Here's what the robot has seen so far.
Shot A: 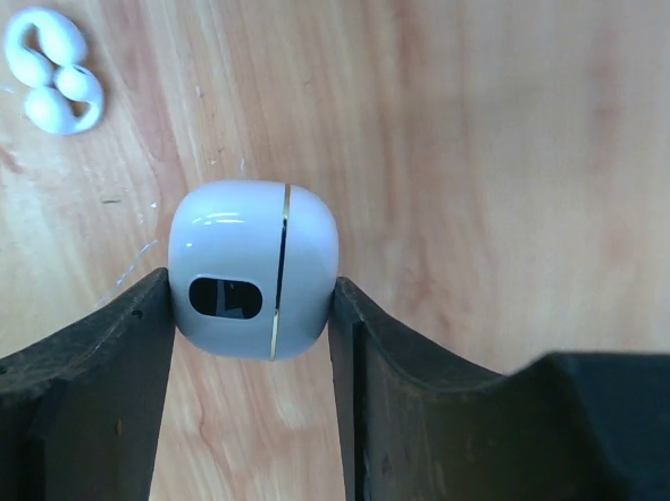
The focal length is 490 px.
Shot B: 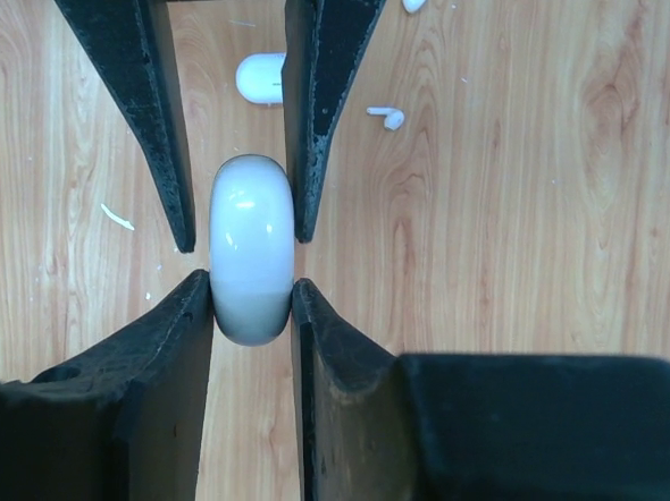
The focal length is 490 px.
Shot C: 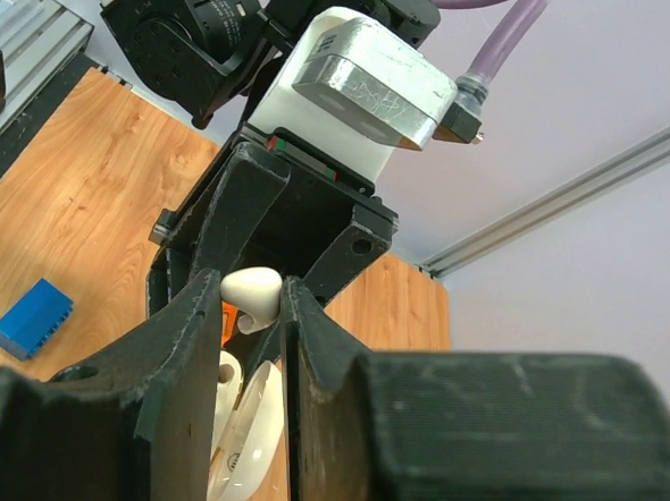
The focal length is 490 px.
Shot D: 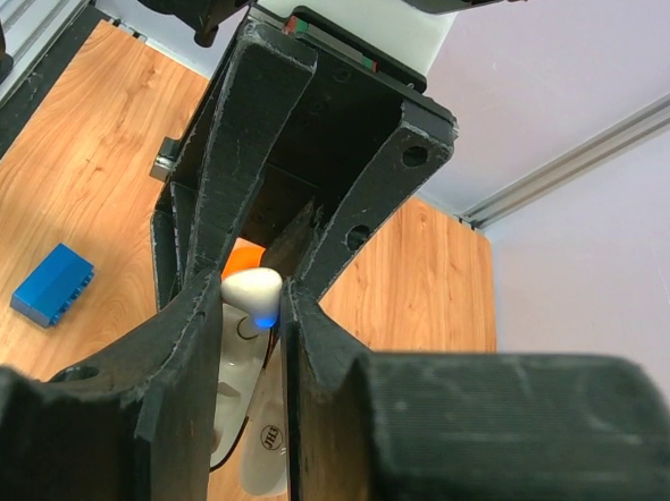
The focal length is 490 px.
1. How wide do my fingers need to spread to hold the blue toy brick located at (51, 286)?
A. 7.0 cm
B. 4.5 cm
B
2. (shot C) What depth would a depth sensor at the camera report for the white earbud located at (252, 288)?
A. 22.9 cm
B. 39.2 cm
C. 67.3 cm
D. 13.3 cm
D
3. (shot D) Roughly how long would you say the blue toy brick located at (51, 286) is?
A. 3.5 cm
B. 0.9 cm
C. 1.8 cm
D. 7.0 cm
D
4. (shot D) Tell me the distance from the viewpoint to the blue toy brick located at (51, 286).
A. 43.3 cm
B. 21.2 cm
A
